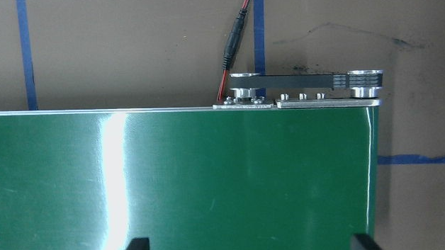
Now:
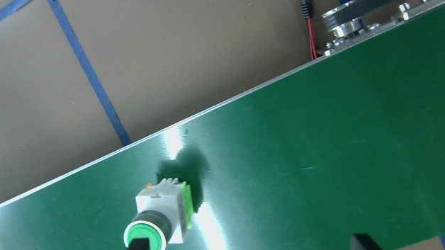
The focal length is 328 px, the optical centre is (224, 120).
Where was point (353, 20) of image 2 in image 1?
[250, 89]
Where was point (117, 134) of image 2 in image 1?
[27, 95]
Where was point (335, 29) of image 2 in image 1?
[235, 89]
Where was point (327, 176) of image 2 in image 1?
[177, 203]
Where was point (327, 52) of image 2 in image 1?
[214, 106]
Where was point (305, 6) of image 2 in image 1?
[226, 59]
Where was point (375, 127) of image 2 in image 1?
[227, 180]
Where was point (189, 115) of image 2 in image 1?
[98, 105]
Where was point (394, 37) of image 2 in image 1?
[265, 117]
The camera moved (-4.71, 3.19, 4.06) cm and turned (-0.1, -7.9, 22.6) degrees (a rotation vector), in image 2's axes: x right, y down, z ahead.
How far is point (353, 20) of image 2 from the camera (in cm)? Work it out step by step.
Match in image 1: (250, 89)
Lens distortion: small
Corrected for the turn = (250, 89) rotated by (0.1, 7.9, -22.6) degrees = (281, 71)
Shift in x = 281 - 353 = -72 px
Pixels from centre = 281 - 224 = 57 px
Depth = (focal length * move right - pixels from centre * move ahead) / shift = (328 * (-4.71) - 57 * 4.06) / (-72) = (-1544.88 - 231.42) / (-72) = -1776.3 / (-72) = 24.7 cm
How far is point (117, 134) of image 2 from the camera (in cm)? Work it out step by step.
Match in image 1: (27, 95)
Lens distortion: small
Corrected for the turn = (27, 95) rotated by (0.1, 7.9, -22.6) degrees = (88, 160)
Shift in x = 88 - 117 = -29 px
Pixels from centre = 88 - 224 = -136 px
Depth = (focal length * move right - pixels from centre * move ahead) / shift = (328 * (-4.71) - (-136) * 4.06) / (-29) = (-1544.88 - (-552.16)) / (-29) = -992.72 / (-29) = 34.2 cm
